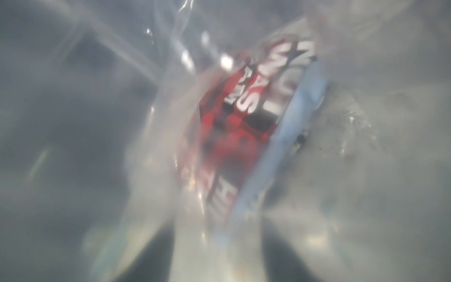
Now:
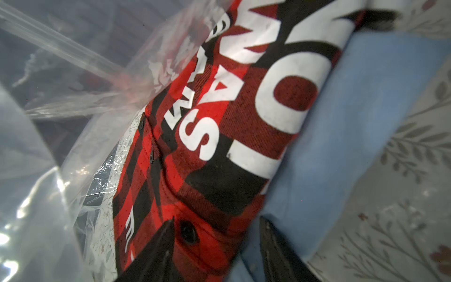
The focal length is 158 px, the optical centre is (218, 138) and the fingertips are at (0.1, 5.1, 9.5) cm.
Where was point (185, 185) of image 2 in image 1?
[241, 123]
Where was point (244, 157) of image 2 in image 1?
[270, 107]
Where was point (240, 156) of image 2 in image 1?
[268, 106]
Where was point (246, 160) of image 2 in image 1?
[271, 108]
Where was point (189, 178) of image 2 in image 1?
[243, 119]
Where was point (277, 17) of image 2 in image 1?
[286, 56]
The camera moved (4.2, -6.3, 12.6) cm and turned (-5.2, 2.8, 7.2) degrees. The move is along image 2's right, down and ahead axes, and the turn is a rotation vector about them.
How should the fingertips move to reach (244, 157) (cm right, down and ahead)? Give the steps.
Match in image 1: (270, 107)
Lens distortion: small, but non-square pixels can throw off triangulation
Estimated depth ≈ 8.4 cm
Right of the camera = (x - centre x) * depth / focal length = (244 - 218) * 8.4 / 158 = 1.4 cm
Down from the camera = (y - centre y) * depth / focal length = (157 - 138) * 8.4 / 158 = 1.0 cm
Offset = (right, down, depth) - fingertips = (1.4, 1.0, 8.4) - (0.1, 5.1, 9.5) = (1.3, -4.1, -1.1) cm
If I closed now, would that point be between the fingertips? no
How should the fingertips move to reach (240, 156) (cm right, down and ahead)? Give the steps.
Match in image 1: (268, 106)
Lens distortion: small, but non-square pixels can throw off triangulation
Estimated depth ≈ 8.5 cm
Right of the camera = (x - centre x) * depth / focal length = (240 - 218) * 8.5 / 158 = 1.2 cm
Down from the camera = (y - centre y) * depth / focal length = (156 - 138) * 8.5 / 158 = 1.0 cm
Offset = (right, down, depth) - fingertips = (1.2, 1.0, 8.5) - (0.1, 5.1, 9.5) = (1.1, -4.1, -1.0) cm
If I closed now, would that point be between the fingertips? no
